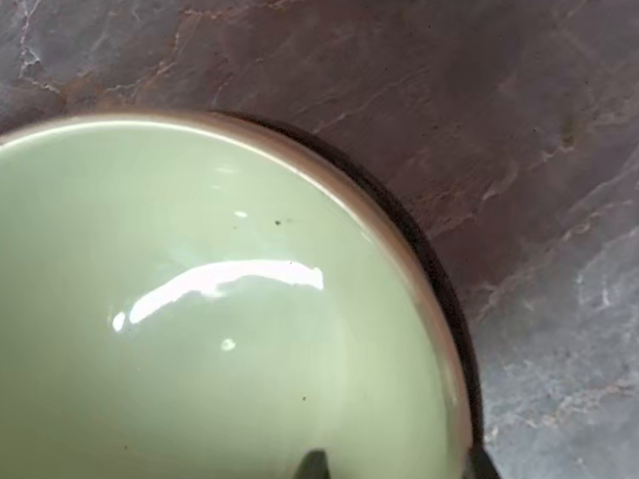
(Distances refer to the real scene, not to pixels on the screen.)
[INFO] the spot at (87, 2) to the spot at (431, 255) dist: 14.5 cm.
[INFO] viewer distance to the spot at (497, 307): 16.6 cm.
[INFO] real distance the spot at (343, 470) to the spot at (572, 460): 7.0 cm.
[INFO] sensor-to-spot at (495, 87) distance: 16.1 cm.
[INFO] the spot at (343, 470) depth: 13.5 cm.
